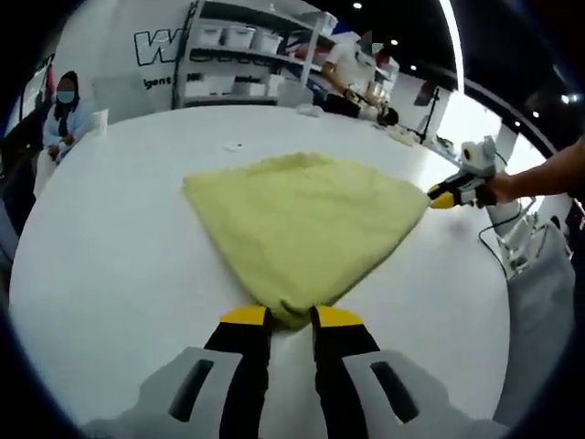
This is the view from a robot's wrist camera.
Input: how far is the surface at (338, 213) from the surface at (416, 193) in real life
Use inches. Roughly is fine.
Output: 8 in
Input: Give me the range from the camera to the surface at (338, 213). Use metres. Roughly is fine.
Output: 0.22 m
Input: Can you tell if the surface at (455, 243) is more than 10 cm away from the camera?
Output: Yep
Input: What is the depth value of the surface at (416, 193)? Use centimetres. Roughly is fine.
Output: 32 cm
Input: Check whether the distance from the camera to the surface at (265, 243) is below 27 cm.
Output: Yep
